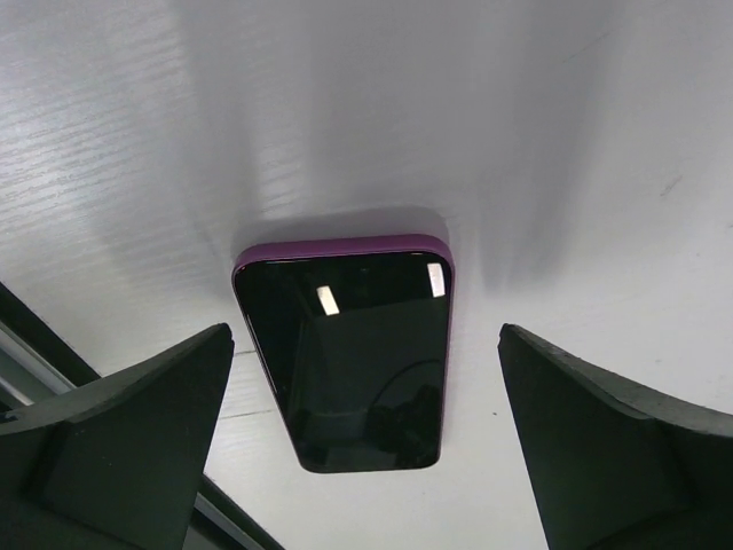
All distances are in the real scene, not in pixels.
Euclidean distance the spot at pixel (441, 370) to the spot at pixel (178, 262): 10.2 cm
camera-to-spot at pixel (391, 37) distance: 10.5 cm
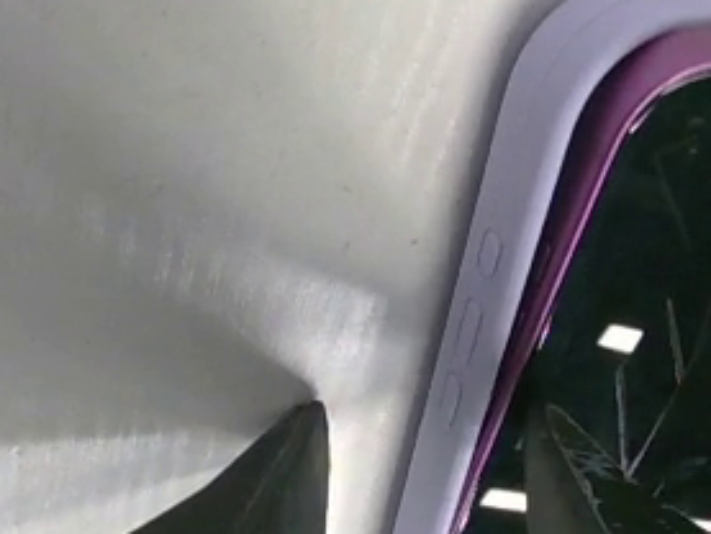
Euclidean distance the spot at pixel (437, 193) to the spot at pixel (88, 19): 5.2 cm
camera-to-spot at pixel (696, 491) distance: 16.7 cm
